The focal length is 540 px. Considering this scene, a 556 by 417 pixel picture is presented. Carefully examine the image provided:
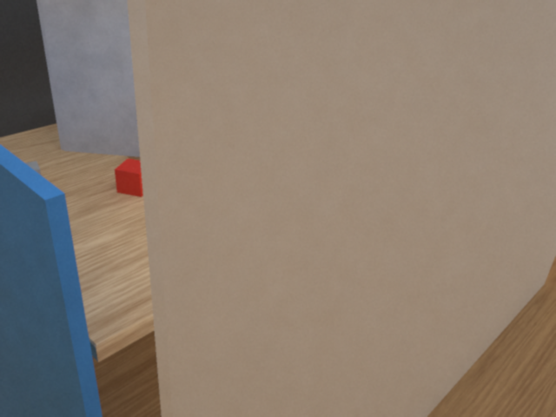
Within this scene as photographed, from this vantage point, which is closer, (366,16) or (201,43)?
(201,43)

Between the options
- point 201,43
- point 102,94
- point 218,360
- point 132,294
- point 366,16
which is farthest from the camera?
point 102,94

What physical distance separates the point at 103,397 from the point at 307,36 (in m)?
1.16

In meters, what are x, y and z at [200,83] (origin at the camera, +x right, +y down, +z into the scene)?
(-0.056, -0.090, 0.389)

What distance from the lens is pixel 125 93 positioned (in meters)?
1.03

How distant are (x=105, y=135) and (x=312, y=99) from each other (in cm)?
69.6

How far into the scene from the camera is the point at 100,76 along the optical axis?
3.328ft

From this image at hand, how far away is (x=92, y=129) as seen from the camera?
3.512ft

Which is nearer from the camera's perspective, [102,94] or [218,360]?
[218,360]

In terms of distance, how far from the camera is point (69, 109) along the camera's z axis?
41.44 inches

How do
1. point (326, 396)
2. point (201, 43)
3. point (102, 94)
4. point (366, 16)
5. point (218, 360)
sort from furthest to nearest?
1. point (102, 94)
2. point (326, 396)
3. point (218, 360)
4. point (366, 16)
5. point (201, 43)

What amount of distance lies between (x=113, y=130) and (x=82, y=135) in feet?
0.21

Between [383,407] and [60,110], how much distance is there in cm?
85.0

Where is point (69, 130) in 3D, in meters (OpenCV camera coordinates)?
(-0.416, -0.155, 1.076)

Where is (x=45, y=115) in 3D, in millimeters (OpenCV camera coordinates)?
(-606, -241, 1408)

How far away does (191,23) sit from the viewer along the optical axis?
362 mm

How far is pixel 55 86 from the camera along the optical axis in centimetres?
103.0

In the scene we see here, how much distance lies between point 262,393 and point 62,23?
0.74m

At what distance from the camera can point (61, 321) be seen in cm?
61.0

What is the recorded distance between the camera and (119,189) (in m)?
0.96

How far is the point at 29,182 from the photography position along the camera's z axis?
0.54 metres

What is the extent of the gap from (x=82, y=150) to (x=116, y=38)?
0.814 ft
